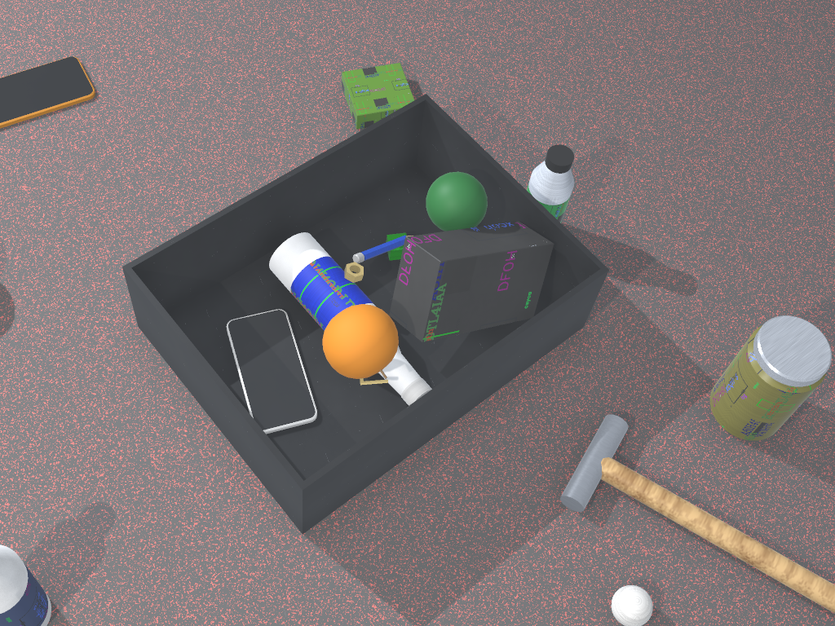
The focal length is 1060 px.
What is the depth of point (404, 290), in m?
1.097
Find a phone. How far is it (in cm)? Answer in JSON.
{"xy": [271, 371], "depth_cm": 113.5}
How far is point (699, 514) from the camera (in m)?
1.081
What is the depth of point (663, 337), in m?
1.216
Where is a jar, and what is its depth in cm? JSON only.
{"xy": [770, 377], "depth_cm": 105.3}
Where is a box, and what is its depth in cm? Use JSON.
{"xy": [375, 93], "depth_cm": 133.1}
